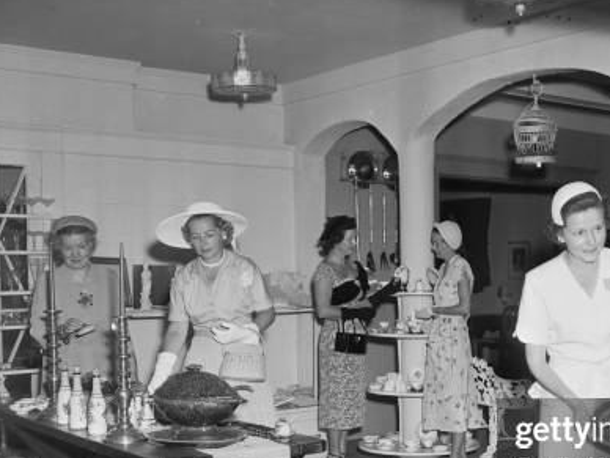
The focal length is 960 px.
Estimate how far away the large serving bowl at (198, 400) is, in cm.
372.3
